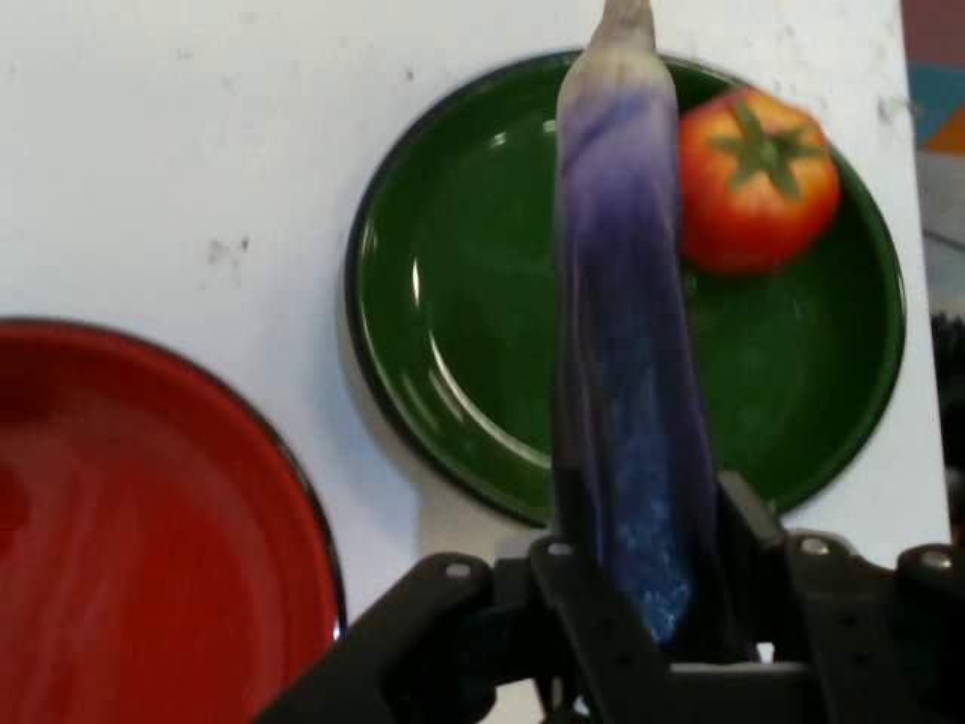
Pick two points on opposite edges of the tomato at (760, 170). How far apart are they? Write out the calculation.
Physical span ≈ 7.4 cm
Edge pixels: (759, 90), (762, 271)
Apparent span = √((762 - 759)² + (271 - 90)²) = 181 px
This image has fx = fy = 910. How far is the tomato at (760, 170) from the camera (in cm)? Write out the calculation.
Distance = focal length × physical span / apparent span = 910 × 7.4 / 181 = 37.2 cm
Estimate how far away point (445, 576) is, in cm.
13.3
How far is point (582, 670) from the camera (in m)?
0.102
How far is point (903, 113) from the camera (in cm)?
44.2
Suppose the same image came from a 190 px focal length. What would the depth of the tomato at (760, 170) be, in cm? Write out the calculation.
Distance = focal length × physical span / apparent span = 190 × 7.4 / 181 = 7.8 cm
